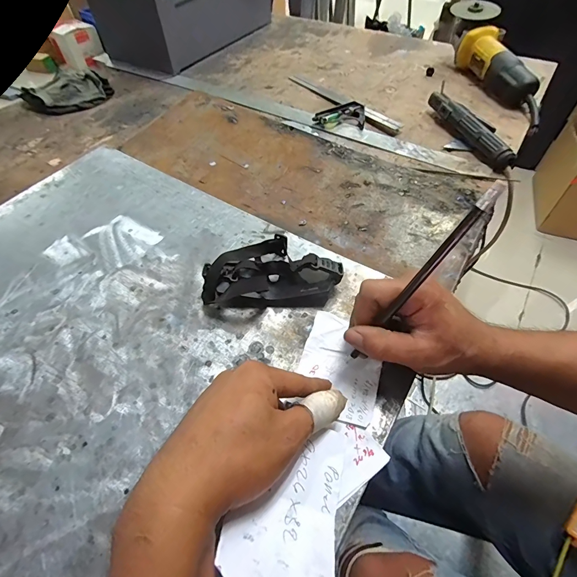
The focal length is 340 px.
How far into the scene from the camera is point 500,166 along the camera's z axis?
1.618 feet

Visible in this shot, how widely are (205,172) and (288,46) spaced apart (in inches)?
22.37

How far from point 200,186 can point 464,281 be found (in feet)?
3.44

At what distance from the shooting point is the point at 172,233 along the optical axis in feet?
1.36

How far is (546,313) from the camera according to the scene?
44.13 inches

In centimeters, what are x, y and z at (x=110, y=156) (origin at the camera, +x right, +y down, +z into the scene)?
(-27.2, -20.2, 51.1)

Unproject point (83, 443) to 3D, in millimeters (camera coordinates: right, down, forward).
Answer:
(-169, 128, 277)

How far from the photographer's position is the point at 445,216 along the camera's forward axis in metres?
0.44

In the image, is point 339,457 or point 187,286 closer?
point 339,457

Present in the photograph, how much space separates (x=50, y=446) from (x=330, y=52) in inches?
36.46

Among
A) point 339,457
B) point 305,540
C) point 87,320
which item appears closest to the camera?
point 305,540

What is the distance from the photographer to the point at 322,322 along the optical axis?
337mm

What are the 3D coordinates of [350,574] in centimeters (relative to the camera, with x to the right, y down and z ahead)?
(7.0, 32.5, 38.1)

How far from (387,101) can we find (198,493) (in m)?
0.72

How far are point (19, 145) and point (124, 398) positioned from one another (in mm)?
558

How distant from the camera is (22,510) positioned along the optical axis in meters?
0.25

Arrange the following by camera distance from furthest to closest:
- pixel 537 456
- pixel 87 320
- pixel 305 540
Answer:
1. pixel 537 456
2. pixel 87 320
3. pixel 305 540

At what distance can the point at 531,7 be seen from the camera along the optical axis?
1205mm

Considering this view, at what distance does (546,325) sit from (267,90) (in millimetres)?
1123

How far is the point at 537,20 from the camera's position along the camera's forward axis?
1226 mm

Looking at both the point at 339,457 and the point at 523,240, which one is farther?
the point at 523,240

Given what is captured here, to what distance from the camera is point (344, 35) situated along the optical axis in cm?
86.3

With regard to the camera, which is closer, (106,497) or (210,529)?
(210,529)
